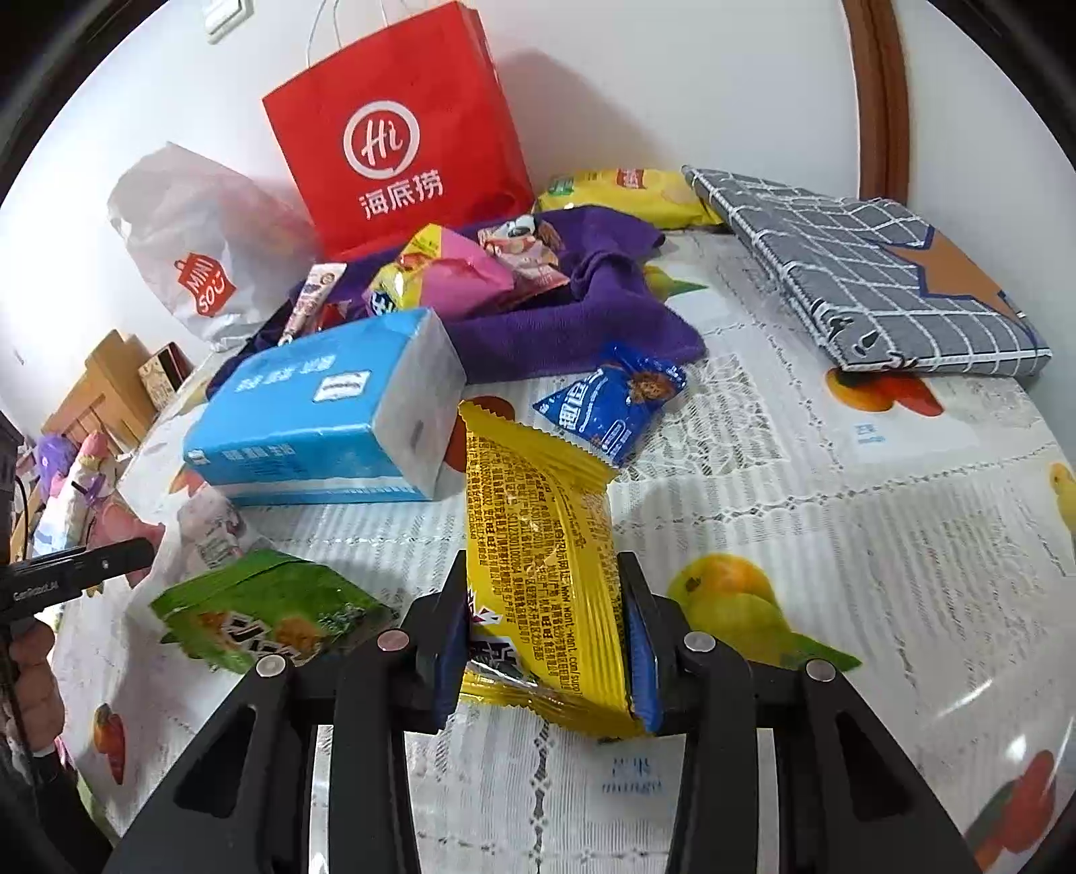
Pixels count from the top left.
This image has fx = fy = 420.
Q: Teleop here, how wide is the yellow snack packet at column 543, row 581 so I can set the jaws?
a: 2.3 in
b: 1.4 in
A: b
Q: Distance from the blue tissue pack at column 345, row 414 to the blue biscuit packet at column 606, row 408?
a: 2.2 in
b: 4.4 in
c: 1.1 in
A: b
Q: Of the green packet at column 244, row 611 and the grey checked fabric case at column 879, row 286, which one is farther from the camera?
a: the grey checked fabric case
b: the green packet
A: a
